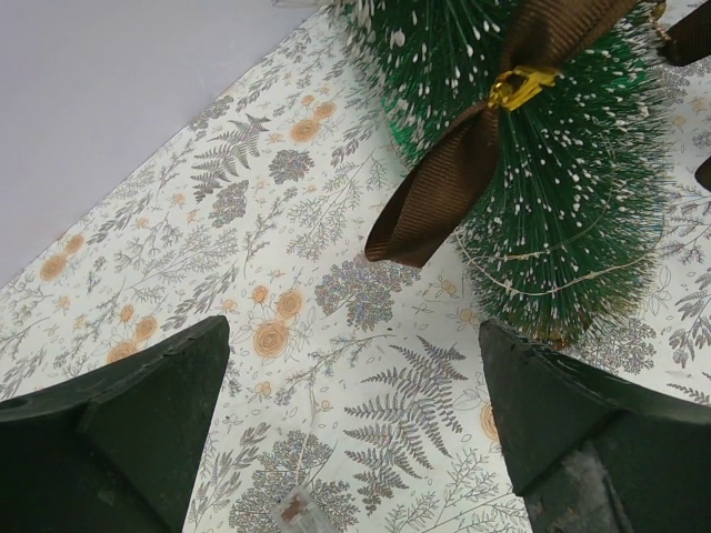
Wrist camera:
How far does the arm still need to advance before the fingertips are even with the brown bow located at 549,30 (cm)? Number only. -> 1.4
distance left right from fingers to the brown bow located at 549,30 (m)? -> 0.042 to the right
